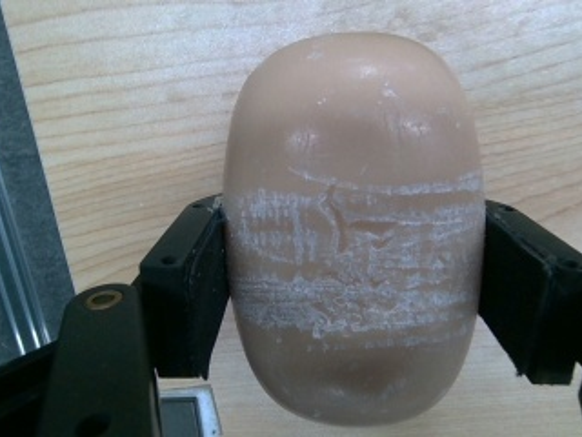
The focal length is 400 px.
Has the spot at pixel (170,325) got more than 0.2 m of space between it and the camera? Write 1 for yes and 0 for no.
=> 0
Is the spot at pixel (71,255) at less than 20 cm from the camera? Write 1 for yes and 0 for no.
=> 1
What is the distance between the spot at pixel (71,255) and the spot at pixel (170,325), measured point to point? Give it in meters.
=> Around 0.085 m
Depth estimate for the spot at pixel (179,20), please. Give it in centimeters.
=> Around 11.8 cm
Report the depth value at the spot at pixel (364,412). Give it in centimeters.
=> Around 7.8 cm
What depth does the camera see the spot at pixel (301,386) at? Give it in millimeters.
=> Around 78 mm
